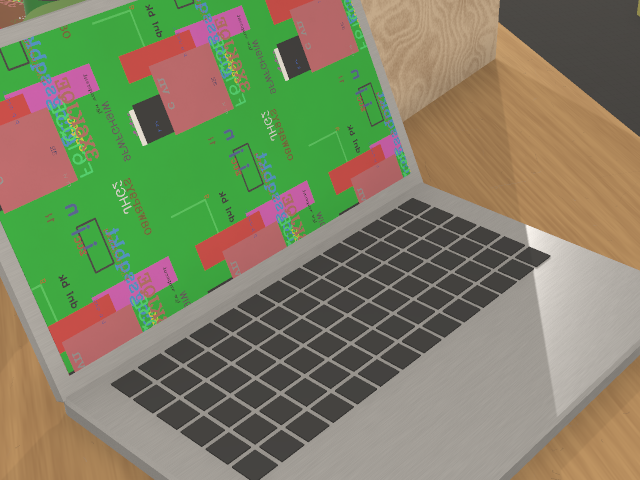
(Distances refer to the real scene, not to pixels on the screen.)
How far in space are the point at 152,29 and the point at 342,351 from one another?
0.708 ft

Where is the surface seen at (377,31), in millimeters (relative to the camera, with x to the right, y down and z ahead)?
(43, -155, 800)

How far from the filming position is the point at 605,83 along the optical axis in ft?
7.95

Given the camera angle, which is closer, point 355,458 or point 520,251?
point 355,458

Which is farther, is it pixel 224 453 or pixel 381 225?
pixel 381 225

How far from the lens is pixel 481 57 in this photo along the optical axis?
0.96m

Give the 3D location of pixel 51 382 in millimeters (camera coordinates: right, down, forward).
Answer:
(-144, 76, 576)

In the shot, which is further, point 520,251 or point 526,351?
point 520,251

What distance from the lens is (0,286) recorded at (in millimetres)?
688

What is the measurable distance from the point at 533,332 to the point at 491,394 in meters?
0.06

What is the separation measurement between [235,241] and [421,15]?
29.1cm

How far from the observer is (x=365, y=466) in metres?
0.53

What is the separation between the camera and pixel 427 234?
0.71 meters

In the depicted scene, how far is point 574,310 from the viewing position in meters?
0.63

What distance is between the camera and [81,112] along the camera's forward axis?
592 millimetres

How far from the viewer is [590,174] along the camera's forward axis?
796 mm

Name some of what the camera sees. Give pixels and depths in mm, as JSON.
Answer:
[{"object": "laptop", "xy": [277, 256], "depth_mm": 677}]

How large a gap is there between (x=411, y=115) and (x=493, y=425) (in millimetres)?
385
